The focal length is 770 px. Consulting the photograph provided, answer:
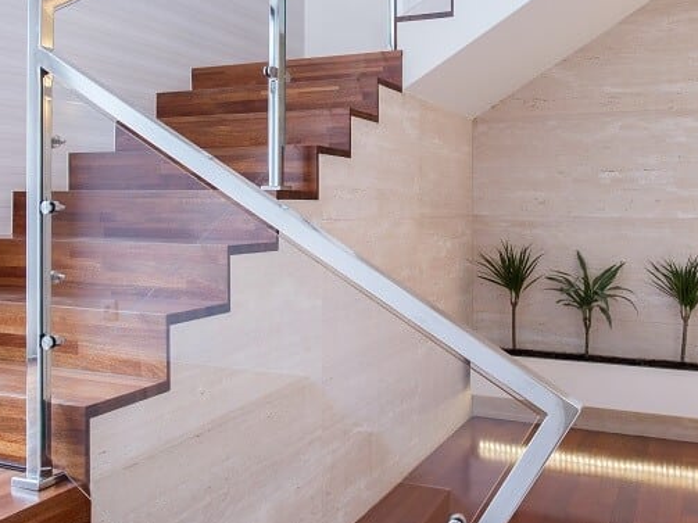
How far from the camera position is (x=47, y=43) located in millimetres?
1782

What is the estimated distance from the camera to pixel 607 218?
15.9 feet

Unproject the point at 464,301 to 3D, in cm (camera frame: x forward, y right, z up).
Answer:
(508, 76, -26)

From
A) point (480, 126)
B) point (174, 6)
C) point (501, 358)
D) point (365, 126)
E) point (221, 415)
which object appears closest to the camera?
point (501, 358)

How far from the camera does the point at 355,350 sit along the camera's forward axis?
1376 mm

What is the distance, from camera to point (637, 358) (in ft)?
15.6

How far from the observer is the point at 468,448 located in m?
1.37

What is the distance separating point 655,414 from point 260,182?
3.01 metres

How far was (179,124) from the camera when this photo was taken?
127 inches

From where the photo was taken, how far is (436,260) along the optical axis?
4.52 meters

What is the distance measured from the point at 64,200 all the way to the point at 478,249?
3793 millimetres

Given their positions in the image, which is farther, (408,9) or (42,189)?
(408,9)

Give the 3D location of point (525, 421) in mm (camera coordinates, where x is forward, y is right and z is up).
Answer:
(1281, 292, -263)

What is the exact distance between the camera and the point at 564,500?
3.64m

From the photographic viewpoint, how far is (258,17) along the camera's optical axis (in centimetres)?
448

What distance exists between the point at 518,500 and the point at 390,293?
42cm

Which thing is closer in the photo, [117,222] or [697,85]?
[117,222]

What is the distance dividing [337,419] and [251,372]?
19 centimetres

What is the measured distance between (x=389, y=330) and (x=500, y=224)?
3924 millimetres

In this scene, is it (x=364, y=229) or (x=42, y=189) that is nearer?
(x=42, y=189)

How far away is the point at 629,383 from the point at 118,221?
3669 mm

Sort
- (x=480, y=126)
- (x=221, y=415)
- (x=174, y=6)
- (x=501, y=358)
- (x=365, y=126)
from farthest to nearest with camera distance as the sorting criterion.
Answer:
(x=480, y=126), (x=174, y=6), (x=365, y=126), (x=221, y=415), (x=501, y=358)

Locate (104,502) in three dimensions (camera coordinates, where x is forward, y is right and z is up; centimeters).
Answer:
(169, -52, -51)
